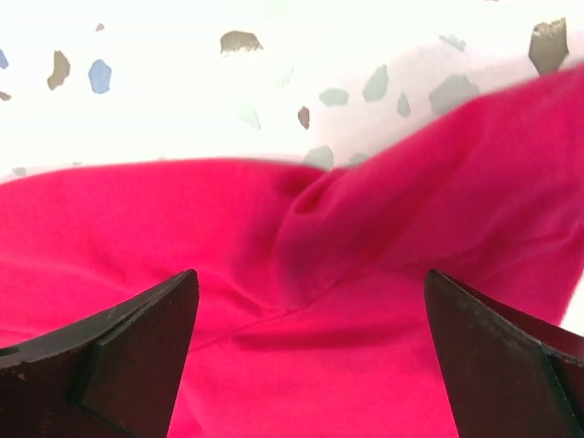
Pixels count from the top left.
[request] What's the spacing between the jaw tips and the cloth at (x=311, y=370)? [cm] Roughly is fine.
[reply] 6 cm away.
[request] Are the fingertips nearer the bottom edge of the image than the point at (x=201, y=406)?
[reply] No.
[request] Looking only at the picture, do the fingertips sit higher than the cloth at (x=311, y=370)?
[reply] Yes.
